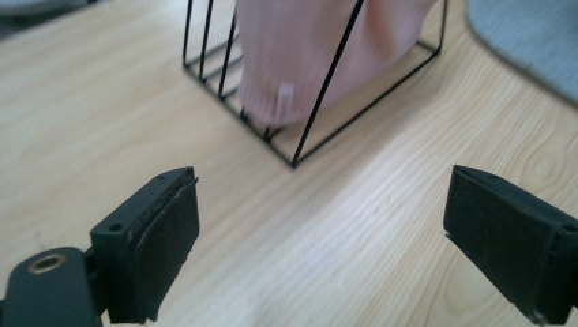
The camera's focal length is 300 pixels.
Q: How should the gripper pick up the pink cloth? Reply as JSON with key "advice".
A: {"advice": "Pinch a loose fold from above and lift slowly so it doesn't snag on the wires."}
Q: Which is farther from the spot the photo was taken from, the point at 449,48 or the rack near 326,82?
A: the point at 449,48
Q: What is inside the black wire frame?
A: A pink cloth
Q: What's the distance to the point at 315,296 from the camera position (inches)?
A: 6.6 inches
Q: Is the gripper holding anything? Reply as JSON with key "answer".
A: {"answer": "no"}
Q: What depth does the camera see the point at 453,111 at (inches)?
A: 9.5 inches
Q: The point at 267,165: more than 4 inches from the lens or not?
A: yep
